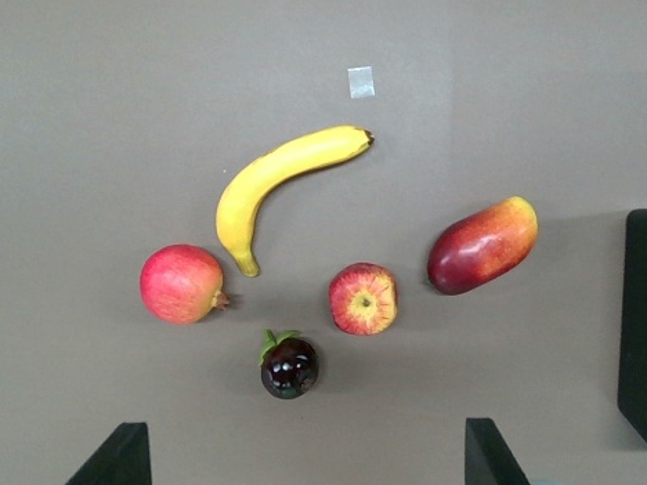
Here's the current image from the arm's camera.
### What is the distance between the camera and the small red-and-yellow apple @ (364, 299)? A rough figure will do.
About 50 cm.

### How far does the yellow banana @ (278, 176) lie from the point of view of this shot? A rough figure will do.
That's 52 cm.

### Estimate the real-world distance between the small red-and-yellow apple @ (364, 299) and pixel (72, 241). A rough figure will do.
Close to 32 cm.

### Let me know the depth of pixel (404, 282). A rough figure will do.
Roughly 56 cm.

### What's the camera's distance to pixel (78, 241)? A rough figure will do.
Somewhere near 57 cm.

